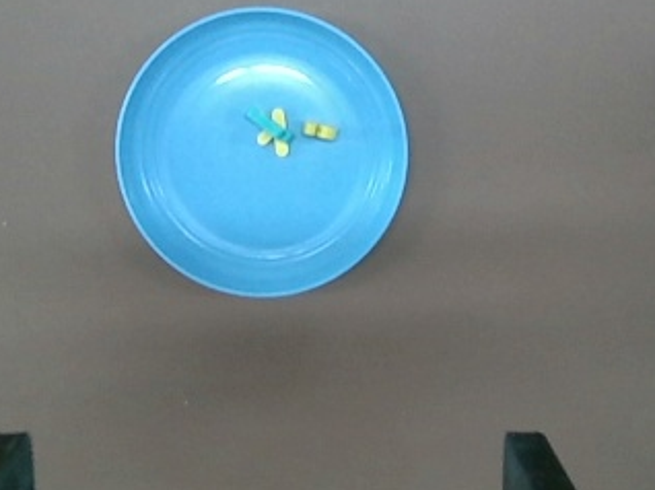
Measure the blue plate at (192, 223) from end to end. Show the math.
Physical size ≈ 19.8 cm
Opposite edges: (116, 153), (408, 153)
Size in the image = 408 - 116 = 292 px
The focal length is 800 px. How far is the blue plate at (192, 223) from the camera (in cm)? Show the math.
Distance = focal length * physical size / size in the image = 800 * 19.8 / 292 = 54.2 cm
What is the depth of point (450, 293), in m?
0.578
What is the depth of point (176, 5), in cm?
55.4
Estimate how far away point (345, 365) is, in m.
0.583
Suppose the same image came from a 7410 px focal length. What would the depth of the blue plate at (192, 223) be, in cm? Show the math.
Distance = focal length * physical size / size in the image = 7410 * 19.8 / 292 = 502.5 cm
